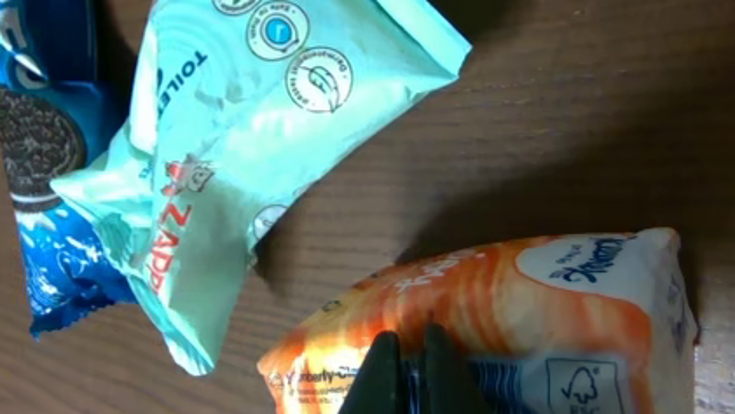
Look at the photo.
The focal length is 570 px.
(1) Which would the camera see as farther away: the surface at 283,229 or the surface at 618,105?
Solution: The surface at 283,229 is the farther one.
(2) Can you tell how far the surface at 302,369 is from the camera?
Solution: 10.8 centimeters or so.
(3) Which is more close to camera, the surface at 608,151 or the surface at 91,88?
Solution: The surface at 608,151 is closer.
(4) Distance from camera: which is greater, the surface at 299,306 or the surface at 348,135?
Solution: Looks like the surface at 299,306.
